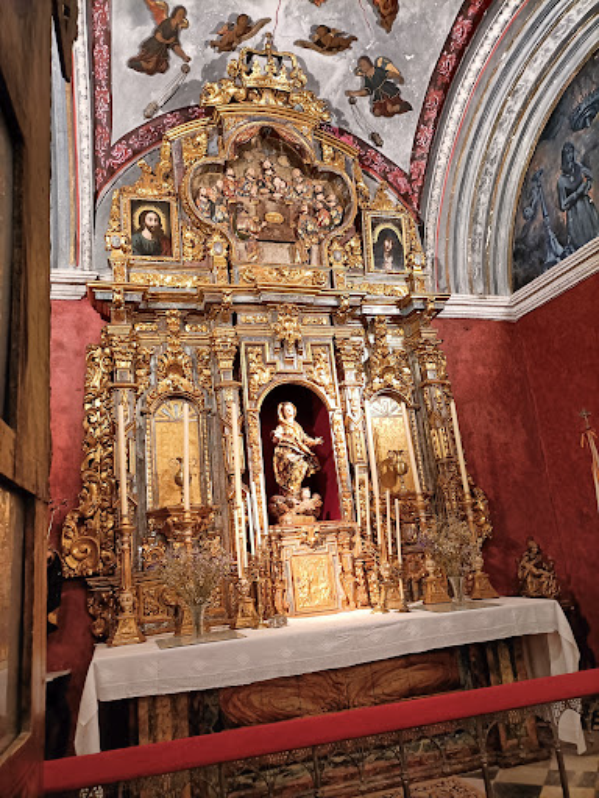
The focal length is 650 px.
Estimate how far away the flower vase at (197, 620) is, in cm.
533.2
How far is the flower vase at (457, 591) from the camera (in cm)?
615.2
